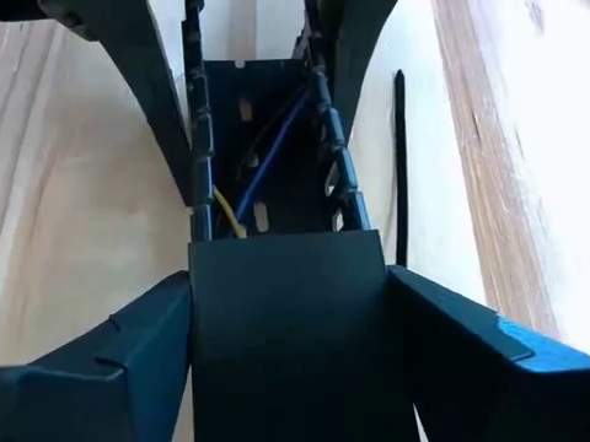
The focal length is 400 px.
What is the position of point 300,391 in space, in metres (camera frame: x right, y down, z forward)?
(0.001, 0.035, 0.082)

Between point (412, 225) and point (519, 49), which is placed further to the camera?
point (519, 49)

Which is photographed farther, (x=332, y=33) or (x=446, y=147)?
(x=446, y=147)

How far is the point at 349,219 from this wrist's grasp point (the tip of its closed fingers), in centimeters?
2.4

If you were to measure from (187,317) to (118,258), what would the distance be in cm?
7.6

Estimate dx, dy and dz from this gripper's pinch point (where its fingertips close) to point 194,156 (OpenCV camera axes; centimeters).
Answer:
(-3.1, -3.7, 0.1)

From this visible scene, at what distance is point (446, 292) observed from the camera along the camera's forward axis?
0.295 ft

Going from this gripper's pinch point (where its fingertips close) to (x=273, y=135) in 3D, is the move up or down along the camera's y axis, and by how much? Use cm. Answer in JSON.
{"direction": "up", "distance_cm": 5.3}

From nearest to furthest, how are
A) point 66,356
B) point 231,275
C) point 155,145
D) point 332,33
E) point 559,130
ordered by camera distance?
point 66,356
point 231,275
point 332,33
point 155,145
point 559,130

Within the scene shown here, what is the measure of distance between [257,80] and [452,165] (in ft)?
0.30

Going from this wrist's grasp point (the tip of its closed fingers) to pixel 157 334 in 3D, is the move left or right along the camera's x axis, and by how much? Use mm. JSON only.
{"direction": "left", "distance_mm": 26}

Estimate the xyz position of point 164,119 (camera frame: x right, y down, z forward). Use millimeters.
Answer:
(-41, -32, 123)

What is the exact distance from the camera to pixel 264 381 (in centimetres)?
8.2

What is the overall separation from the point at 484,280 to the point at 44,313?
16.8 cm

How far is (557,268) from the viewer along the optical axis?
0.553 ft

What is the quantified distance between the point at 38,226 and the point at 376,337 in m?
0.13

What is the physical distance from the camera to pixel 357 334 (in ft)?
0.29

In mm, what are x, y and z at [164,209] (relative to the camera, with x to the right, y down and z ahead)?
(-53, -5, 157)

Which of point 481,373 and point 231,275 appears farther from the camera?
point 231,275

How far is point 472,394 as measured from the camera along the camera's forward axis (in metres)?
0.07

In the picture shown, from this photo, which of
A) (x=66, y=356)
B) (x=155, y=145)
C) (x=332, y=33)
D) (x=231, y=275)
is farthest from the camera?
(x=155, y=145)

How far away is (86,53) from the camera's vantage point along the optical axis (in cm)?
17.6

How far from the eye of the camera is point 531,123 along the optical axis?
193 millimetres

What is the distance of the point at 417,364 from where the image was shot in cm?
8.8

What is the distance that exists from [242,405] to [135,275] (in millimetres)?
84

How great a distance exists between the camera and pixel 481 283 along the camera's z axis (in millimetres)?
162

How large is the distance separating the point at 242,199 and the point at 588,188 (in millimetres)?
153
